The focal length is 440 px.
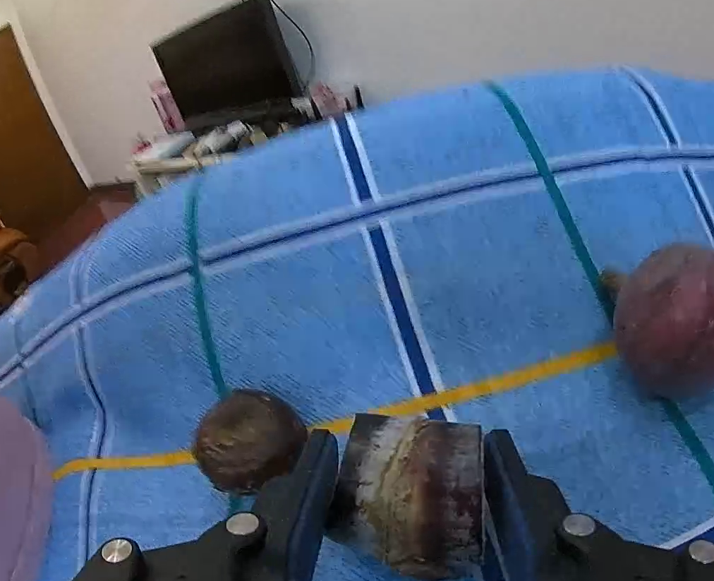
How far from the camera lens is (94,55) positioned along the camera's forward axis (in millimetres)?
2208

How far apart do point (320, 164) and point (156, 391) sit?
0.122 metres

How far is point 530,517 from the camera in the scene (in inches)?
2.77

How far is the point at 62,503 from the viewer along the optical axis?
6.12 inches

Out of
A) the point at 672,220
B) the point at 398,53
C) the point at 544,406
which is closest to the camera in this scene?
the point at 544,406

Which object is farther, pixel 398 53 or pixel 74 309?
pixel 398 53

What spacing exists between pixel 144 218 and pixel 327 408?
0.136 metres

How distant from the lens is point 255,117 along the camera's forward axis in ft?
5.258

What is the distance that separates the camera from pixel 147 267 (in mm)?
186

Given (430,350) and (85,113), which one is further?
(85,113)

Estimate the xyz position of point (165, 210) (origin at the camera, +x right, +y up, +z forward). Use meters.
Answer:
(-0.096, 0.041, 0.200)

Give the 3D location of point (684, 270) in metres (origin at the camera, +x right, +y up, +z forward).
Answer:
(0.095, 0.008, 0.101)

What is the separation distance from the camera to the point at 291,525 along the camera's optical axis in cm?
7.4

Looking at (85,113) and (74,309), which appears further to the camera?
(85,113)

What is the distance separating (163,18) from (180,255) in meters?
2.229

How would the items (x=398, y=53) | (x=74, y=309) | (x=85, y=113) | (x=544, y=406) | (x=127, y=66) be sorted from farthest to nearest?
(x=85, y=113) > (x=127, y=66) > (x=398, y=53) > (x=74, y=309) > (x=544, y=406)

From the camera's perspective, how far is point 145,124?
2.419 meters

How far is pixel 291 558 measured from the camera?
67 mm

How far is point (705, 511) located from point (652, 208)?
129 millimetres

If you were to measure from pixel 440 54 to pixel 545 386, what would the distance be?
1.338 meters

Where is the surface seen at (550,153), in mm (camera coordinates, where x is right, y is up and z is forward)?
(83, 62, 170)

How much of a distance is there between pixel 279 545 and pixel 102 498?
134mm

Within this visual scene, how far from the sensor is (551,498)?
7.5 cm
